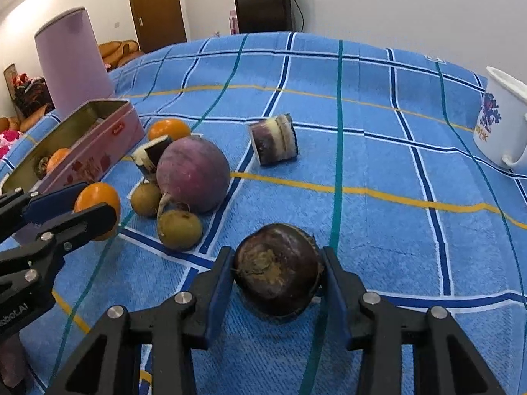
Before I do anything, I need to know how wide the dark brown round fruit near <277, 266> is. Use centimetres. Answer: ~4.1 centimetres.
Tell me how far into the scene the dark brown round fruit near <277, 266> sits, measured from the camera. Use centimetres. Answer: ~9.7 centimetres.
